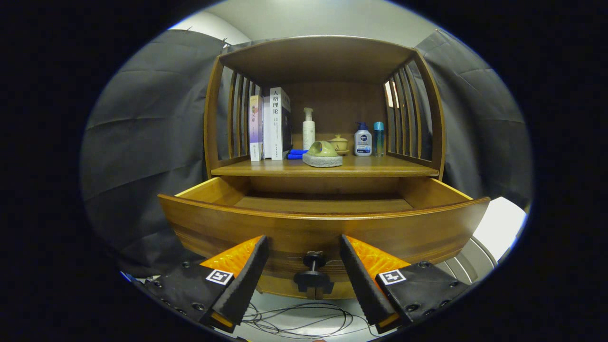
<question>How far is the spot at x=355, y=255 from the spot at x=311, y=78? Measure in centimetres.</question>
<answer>approximately 67.1cm</answer>
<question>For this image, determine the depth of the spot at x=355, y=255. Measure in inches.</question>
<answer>approximately 4.0in</answer>
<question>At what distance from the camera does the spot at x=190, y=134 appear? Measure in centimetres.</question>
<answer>approximately 71.1cm</answer>
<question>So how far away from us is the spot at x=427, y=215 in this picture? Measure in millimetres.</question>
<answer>approximately 124mm</answer>
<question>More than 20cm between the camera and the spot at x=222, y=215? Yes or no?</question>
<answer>no</answer>
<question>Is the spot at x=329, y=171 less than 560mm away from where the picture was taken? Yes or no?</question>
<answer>yes</answer>
